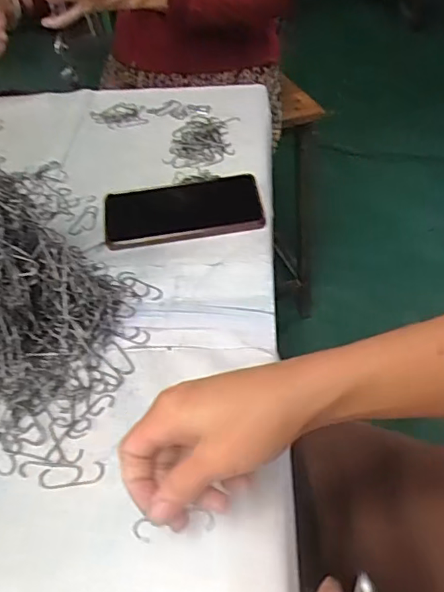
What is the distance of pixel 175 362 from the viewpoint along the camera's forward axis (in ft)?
1.39

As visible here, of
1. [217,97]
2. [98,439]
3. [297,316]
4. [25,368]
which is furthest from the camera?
[297,316]

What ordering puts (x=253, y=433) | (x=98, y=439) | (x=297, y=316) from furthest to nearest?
1. (x=297, y=316)
2. (x=98, y=439)
3. (x=253, y=433)

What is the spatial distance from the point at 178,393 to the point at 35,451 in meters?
0.17

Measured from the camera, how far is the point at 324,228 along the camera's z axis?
1653 millimetres

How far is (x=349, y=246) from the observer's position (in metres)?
1.68

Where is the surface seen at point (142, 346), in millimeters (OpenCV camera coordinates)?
(-67, 44, 438)

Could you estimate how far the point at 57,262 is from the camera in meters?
0.43

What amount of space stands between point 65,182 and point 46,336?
0.828 feet

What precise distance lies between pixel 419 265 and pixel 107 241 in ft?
4.49

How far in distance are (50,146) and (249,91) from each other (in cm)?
29.2

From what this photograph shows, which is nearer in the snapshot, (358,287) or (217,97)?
(217,97)

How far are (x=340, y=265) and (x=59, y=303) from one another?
4.128ft

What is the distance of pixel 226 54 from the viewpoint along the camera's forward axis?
37.04 inches

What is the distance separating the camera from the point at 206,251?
0.52 meters

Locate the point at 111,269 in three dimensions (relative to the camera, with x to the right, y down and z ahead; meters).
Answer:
(-0.107, -0.025, 0.506)

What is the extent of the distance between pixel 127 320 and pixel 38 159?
32.2 centimetres

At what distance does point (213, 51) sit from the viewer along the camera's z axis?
92.7 centimetres

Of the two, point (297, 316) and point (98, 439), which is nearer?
point (98, 439)

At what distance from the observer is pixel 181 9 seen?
2.547 ft

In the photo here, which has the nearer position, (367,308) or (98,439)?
(98,439)

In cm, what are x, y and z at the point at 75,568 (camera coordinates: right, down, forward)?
(-9.3, 17.3, 31.7)

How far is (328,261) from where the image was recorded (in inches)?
61.36
